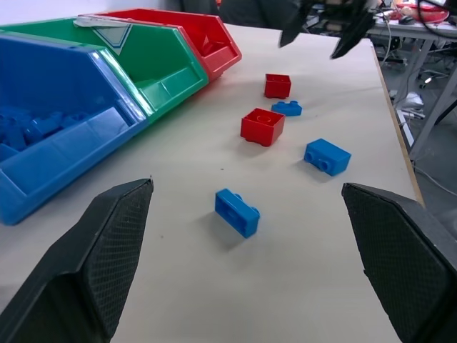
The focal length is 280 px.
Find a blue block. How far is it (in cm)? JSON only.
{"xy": [237, 211], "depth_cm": 17.1}
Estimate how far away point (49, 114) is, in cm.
25.5
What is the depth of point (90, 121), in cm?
19.3
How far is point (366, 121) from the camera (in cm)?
31.6
